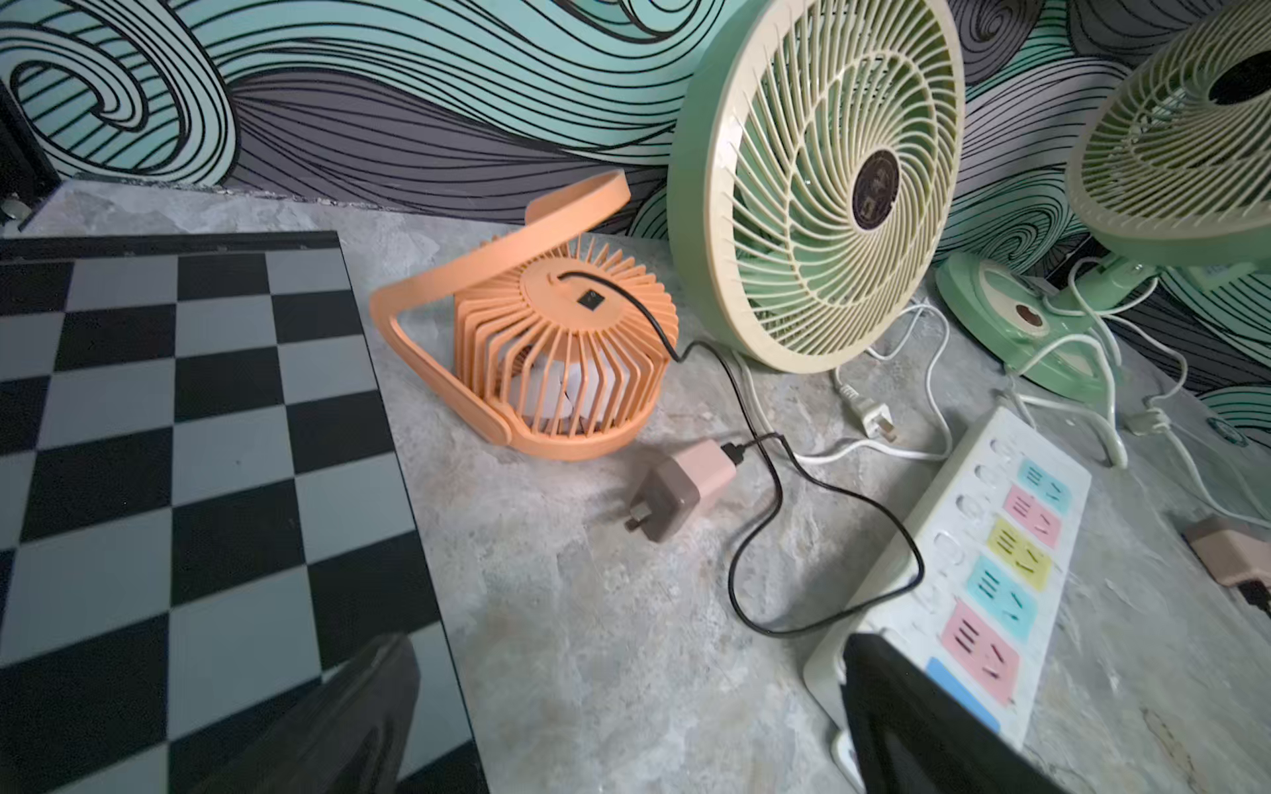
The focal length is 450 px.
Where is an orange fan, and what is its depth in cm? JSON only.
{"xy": [553, 384], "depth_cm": 22.3}
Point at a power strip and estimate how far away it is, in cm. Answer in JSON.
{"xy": [995, 519], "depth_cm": 27.2}
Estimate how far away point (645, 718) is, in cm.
18.3
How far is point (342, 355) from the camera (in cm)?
21.0
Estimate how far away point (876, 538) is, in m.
0.276
